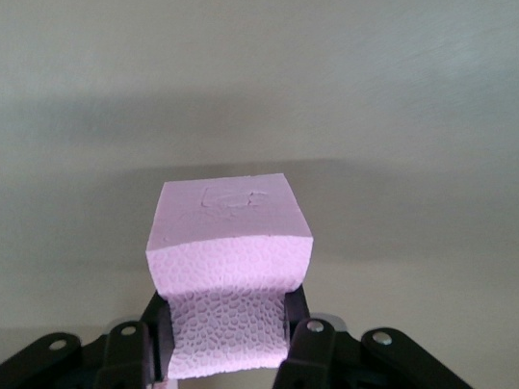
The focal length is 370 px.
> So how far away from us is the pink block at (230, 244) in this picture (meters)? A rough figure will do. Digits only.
0.13
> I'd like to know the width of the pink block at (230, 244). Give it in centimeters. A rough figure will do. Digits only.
6
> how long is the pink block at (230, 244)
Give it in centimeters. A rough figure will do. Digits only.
8
